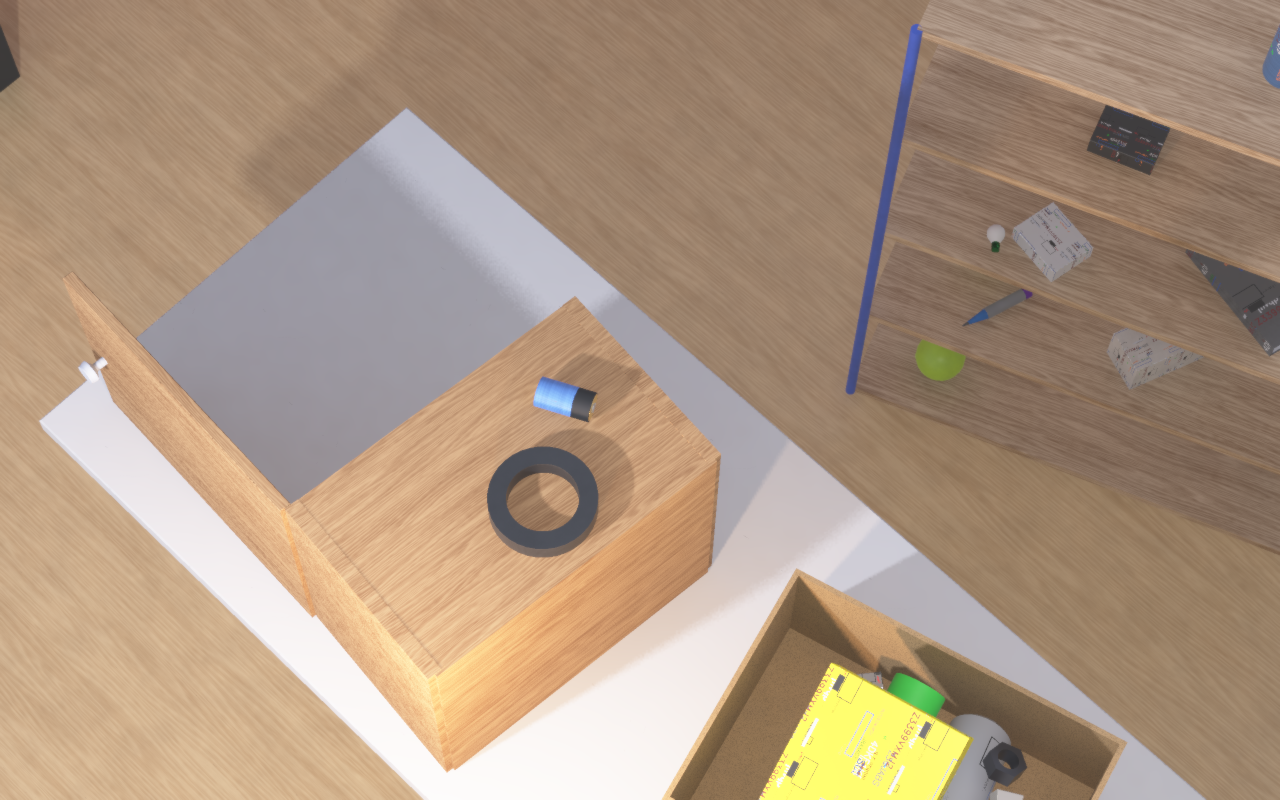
<question>Depth of the battery at (x=565, y=399) from the viewer? Reply in plain English.</question>
<answer>It's roughly 279 cm from the lens.</answer>
<question>From the camera's viewpoint, is the nut at (x=1010, y=758) closer in than the point at (x=270, y=722)? True or false?</question>
<answer>true</answer>
<question>Quick one: depth of the point at (x=602, y=78)? Reply in plain English.</question>
<answer>It's roughly 445 cm from the lens.</answer>
<question>How far is the battery at (x=565, y=399) located from the nut at (x=1010, y=758)? Reply in plain English.</question>
<answer>That's roughly 62 cm.</answer>
<question>The point at (x=1082, y=680) and the point at (x=189, y=537): distance? Reply in plain English.</question>
<answer>approx 152 cm</answer>
